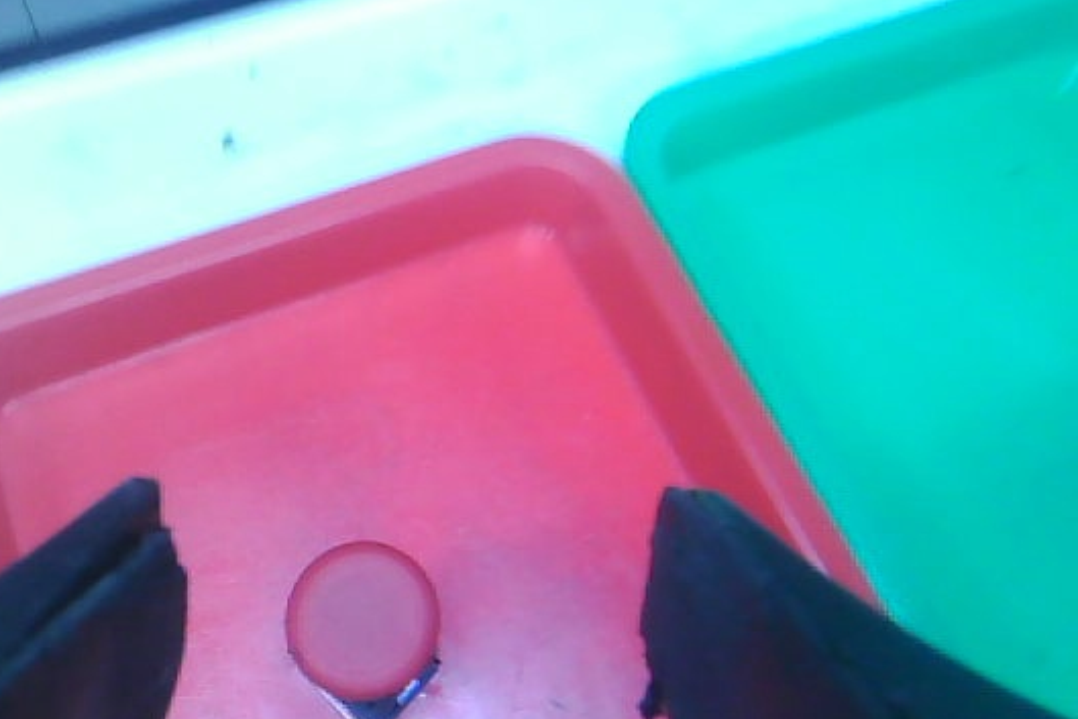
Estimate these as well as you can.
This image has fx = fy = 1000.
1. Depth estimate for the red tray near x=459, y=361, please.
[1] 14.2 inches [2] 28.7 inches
[1] 14.2 inches
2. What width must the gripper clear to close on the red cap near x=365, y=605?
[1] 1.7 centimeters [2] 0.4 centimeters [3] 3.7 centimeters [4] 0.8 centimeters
[3] 3.7 centimeters
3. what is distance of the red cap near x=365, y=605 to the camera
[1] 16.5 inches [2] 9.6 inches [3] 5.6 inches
[2] 9.6 inches
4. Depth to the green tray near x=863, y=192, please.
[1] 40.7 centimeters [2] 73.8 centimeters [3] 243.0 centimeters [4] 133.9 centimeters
[1] 40.7 centimeters
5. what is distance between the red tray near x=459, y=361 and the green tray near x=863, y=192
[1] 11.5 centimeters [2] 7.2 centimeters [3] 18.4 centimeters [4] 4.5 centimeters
[3] 18.4 centimeters
